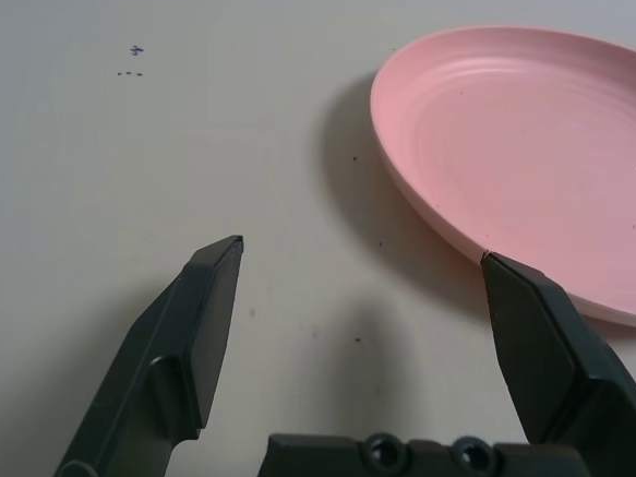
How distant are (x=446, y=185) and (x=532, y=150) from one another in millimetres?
57

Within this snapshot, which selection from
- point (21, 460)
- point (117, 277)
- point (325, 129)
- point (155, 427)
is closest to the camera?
point (155, 427)

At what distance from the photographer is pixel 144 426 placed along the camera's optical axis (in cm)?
7.4

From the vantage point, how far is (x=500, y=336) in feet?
0.37

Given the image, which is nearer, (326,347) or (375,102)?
(326,347)

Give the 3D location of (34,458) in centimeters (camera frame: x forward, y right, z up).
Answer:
(13.5, -8.8, -6.9)

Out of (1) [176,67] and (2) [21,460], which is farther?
(1) [176,67]

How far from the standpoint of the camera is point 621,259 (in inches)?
7.16

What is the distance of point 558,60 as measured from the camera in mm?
248

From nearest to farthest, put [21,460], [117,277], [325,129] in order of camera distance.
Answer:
[21,460]
[117,277]
[325,129]

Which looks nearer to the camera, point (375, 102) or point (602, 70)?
point (375, 102)

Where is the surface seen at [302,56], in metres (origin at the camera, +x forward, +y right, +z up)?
(0.262, -0.009, 0.111)

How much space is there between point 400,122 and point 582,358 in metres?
0.16

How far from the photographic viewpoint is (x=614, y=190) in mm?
205

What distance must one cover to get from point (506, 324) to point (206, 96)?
19.7 centimetres

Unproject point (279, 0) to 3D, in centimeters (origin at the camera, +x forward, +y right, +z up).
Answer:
(29.8, -2.6, 16.5)

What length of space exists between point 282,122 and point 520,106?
0.435 ft

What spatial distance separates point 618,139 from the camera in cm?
22.5

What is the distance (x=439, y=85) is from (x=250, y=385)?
187 millimetres

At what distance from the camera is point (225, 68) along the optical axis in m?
0.25

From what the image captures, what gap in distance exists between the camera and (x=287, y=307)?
0.555ft

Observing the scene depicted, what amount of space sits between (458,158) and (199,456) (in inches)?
6.67

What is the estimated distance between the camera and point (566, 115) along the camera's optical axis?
23.4cm
